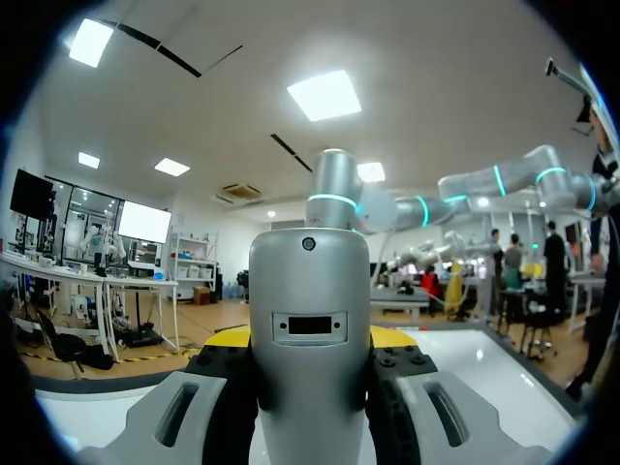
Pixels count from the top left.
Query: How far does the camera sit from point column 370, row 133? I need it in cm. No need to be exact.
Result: 233 centimeters
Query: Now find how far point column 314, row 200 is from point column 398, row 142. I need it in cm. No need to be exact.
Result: 266 centimeters
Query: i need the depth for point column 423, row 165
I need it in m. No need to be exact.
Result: 2.86 meters
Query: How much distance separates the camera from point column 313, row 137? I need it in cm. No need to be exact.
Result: 249 centimeters
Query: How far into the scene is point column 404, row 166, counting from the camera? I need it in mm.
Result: 3010 millimeters
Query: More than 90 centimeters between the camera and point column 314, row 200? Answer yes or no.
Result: no
